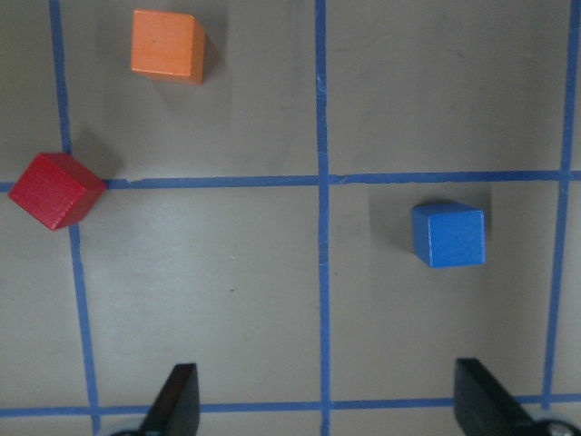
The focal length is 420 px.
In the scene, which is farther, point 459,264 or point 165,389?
point 459,264

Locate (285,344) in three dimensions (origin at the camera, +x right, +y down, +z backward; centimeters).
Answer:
(-1.1, 13.5, -43.8)

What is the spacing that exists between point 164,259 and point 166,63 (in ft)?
0.615

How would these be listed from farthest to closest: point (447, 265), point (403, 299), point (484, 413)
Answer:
point (403, 299), point (447, 265), point (484, 413)

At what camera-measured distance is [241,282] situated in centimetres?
42.6

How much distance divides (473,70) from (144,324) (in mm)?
410

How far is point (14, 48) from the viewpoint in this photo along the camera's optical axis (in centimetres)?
38.7

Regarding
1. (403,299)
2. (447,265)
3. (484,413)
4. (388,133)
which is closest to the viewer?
(484,413)

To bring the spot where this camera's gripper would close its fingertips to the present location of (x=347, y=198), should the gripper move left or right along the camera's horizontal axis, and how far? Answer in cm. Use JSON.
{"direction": "right", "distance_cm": 4.0}

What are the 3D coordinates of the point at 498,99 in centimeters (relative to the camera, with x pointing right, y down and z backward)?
(19.5, -11.1, -40.1)

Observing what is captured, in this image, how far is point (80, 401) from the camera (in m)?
0.444

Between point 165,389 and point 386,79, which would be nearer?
point 165,389

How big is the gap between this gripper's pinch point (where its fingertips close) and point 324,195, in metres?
0.266

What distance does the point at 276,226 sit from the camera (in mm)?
418

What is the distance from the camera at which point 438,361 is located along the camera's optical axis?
1.455ft

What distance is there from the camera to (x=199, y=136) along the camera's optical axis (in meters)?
0.402

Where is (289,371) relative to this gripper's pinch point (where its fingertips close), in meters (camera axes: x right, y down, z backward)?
(-0.018, 0.105, -0.283)

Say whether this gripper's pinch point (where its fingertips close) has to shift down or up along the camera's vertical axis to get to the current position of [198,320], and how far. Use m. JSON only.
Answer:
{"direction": "down", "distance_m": 0.048}

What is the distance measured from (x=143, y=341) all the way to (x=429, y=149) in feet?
1.143

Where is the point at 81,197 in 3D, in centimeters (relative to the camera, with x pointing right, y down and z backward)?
(-18.7, -1.5, -36.5)

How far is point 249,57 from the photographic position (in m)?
0.391

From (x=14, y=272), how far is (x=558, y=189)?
55.2 cm

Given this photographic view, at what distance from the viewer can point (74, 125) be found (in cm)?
39.9

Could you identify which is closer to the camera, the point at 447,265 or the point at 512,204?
the point at 447,265

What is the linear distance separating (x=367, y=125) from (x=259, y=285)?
191 mm

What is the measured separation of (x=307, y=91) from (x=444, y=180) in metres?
0.160

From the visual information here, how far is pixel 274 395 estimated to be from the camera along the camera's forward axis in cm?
44.7
